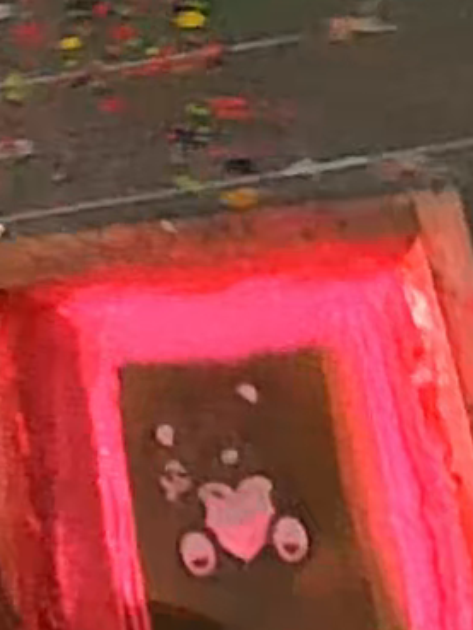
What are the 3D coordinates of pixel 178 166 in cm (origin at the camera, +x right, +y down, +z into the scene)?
(-3.3, -8.5, 65.7)

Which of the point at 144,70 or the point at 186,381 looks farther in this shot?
the point at 144,70

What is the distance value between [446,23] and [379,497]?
1.103 feet

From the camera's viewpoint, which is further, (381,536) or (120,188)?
(120,188)

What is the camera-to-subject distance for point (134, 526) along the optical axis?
527mm

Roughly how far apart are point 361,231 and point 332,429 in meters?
0.09

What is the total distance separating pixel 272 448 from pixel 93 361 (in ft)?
0.30

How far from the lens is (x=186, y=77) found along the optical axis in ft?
2.22

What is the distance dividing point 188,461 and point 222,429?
0.02 metres

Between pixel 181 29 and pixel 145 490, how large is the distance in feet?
0.99

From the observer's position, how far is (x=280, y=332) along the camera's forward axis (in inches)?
21.61

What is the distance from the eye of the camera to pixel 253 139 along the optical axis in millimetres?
672

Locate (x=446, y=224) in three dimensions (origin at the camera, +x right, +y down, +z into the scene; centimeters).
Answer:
(9.3, -4.1, 52.7)

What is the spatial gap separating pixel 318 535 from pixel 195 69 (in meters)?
0.29

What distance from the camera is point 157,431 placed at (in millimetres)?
539

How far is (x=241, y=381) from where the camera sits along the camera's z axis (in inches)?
21.51

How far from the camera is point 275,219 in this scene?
0.54m

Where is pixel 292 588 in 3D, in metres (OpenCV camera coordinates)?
(0.024, 0.120, 0.530)

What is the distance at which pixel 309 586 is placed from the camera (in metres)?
0.53

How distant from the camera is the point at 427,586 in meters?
0.53

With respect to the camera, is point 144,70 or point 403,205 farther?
point 144,70
